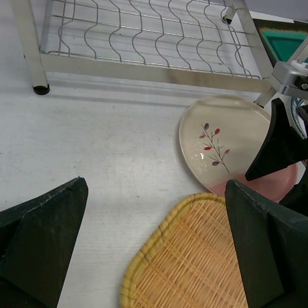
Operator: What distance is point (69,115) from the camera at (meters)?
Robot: Roughly 0.382 metres.
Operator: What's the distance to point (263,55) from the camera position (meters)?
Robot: Roughly 0.435 metres.
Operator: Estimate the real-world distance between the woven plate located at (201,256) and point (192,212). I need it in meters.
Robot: Roughly 0.056 metres.
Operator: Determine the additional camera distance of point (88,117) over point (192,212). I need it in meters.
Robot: Roughly 0.058 metres.
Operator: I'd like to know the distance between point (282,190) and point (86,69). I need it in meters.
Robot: Roughly 0.348 metres.
